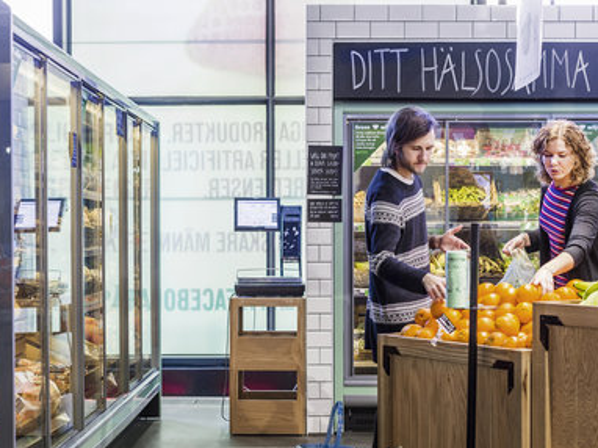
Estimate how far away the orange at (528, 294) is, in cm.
412.1
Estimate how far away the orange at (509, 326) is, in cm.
393.0
